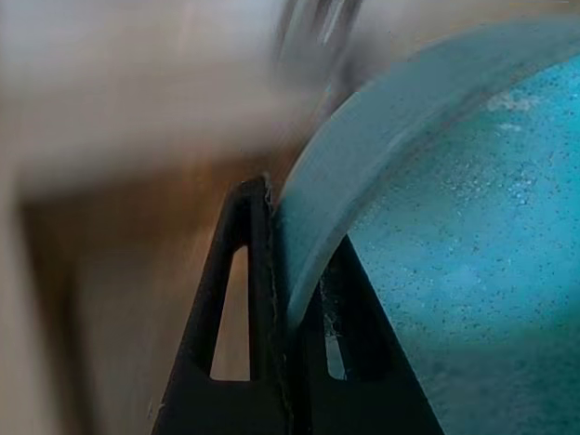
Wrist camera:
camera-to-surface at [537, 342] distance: 18.9 cm.
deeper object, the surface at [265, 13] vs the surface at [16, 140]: The surface at [265, 13].
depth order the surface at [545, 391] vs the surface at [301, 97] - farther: The surface at [301, 97].
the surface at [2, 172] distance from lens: 42.3 cm.
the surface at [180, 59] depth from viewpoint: 50.2 cm.
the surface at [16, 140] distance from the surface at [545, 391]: 39.1 cm.
